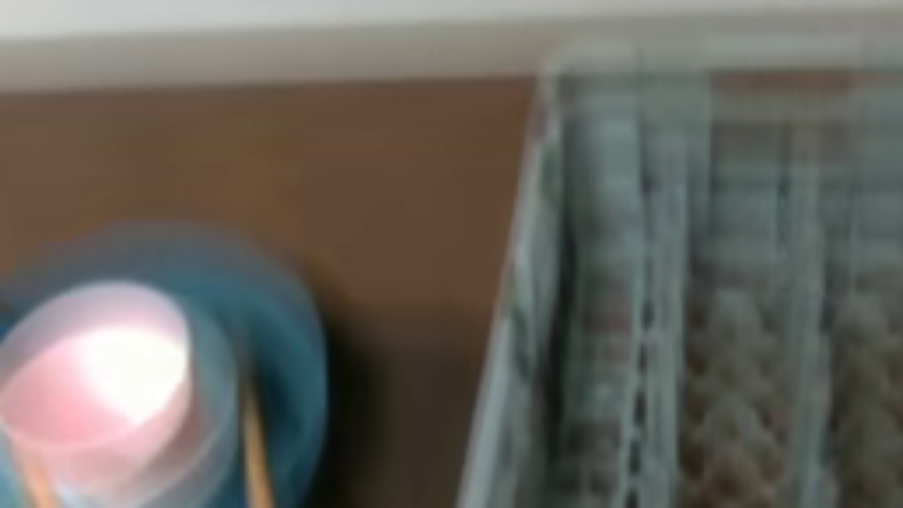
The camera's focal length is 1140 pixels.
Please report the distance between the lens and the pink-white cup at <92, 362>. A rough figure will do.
44 cm
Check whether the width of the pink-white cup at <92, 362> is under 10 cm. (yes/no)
yes
